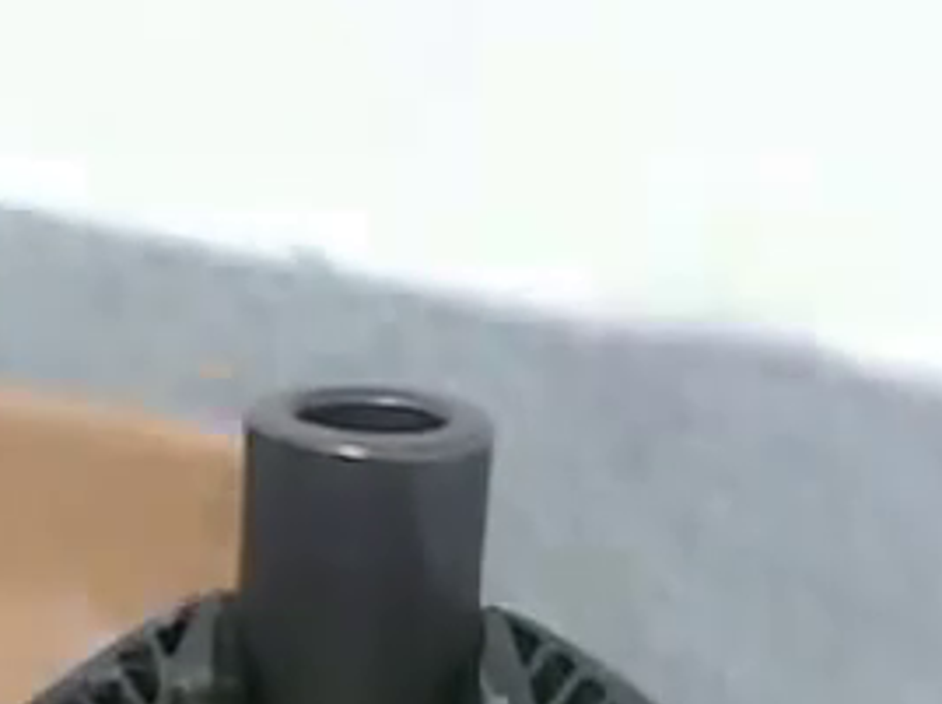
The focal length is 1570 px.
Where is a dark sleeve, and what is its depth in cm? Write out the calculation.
Position in the image: (369, 569)
Opposite edges: (239, 641), (484, 643)
Span in the image = √((484 - 239)² + (643 - 641)²) = 245 px
Real span ≈ 1.8 cm
Distance from the camera = focal length · real span / span in the image = 1570 · 1.8 / 245 = 11.5 cm
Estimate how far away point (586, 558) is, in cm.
33.2
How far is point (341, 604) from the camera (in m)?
0.113
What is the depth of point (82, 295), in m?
0.377
